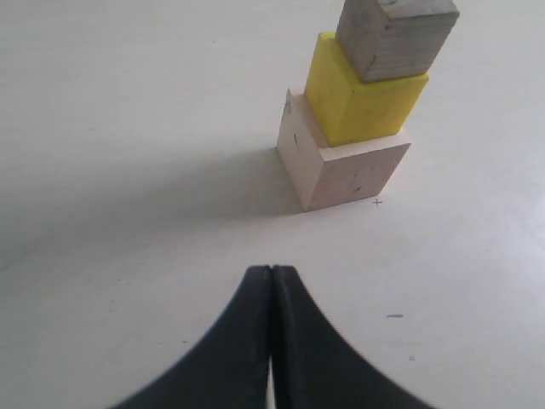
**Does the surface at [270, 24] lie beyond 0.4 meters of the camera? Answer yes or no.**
yes

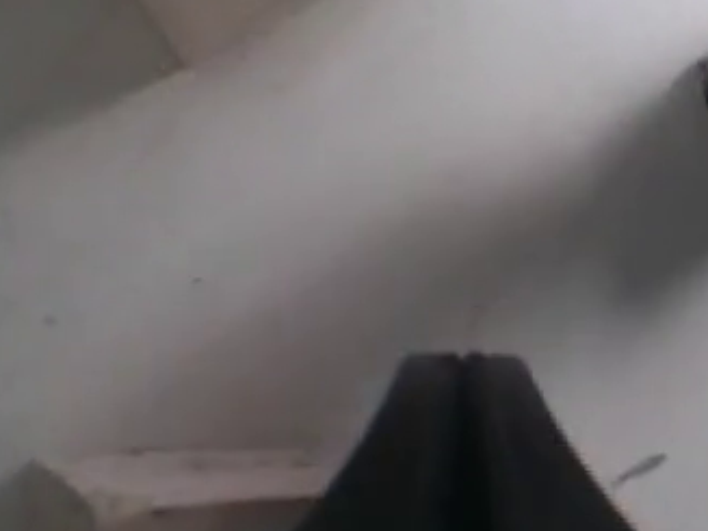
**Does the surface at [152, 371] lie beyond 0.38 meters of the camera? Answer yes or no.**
no

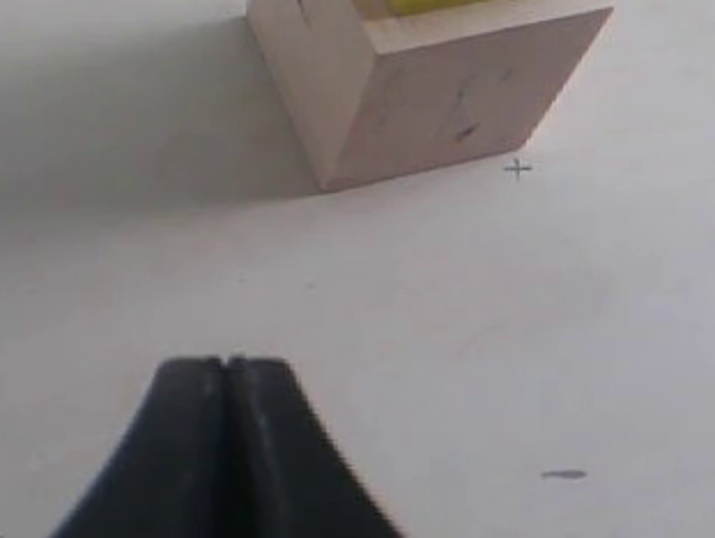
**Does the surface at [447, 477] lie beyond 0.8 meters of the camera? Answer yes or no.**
no

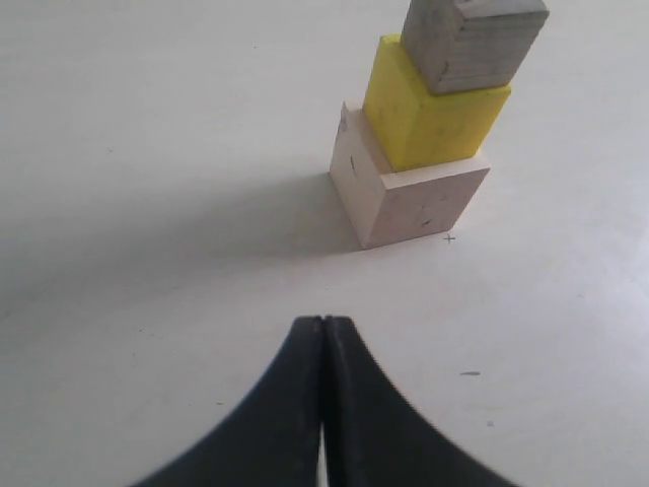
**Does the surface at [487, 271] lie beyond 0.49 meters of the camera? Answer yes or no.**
no

